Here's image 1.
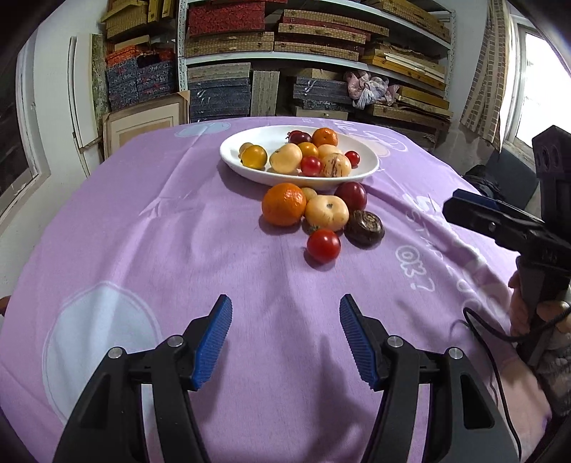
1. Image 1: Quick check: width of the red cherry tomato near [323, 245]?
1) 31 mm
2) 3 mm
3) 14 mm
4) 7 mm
1
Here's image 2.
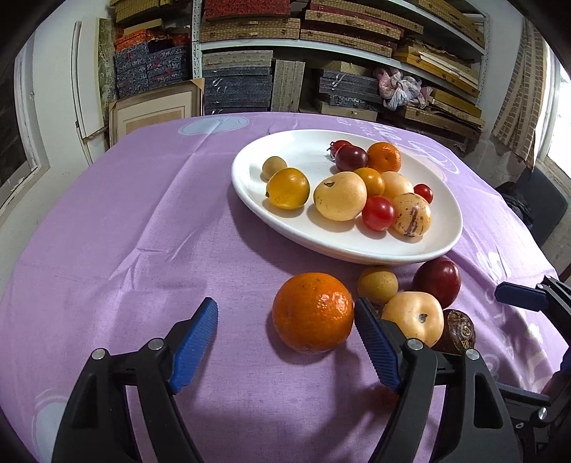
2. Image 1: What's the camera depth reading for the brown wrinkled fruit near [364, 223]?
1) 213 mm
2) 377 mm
1
